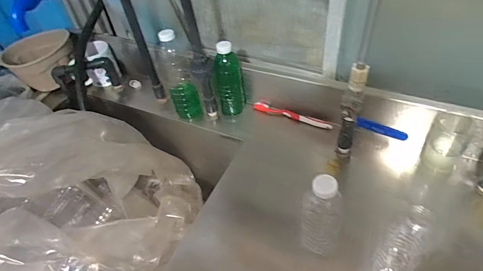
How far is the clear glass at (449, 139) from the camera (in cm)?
61.6
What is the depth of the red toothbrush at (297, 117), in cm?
76.5
